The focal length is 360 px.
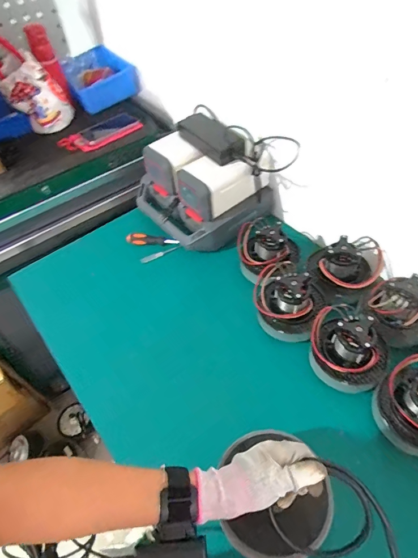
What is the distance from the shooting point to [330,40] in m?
1.779

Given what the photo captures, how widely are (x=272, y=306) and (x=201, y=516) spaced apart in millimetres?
414

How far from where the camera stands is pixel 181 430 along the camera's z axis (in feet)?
4.001

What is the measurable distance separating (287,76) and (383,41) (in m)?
0.457

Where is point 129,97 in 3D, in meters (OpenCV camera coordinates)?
(-0.243, -0.557, 1.112)

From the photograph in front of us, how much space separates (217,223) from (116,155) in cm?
35.4

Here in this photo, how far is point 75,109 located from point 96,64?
10.69 inches

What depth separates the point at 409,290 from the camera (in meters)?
0.614

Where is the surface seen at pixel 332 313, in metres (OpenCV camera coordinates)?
(0.226, 0.063, 0.660)

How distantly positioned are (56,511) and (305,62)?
2.117 metres

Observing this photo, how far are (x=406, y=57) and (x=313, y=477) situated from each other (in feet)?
6.298

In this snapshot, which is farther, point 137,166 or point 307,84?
point 307,84

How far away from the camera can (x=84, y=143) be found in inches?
36.31

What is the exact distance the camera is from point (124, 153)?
94.8 centimetres

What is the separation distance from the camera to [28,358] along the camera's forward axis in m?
1.160

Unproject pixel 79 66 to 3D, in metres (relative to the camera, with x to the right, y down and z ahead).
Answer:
(-0.396, -0.646, 1.099)

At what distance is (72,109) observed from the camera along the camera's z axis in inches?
39.19

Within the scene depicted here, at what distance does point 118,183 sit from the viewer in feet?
3.196

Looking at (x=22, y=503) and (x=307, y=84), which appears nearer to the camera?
(x=22, y=503)

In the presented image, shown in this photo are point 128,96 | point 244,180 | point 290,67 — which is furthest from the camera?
point 290,67

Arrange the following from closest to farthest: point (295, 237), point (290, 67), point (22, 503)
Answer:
point (22, 503) → point (295, 237) → point (290, 67)

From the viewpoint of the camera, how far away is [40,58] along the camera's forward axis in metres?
0.926

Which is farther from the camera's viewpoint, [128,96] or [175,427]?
[175,427]
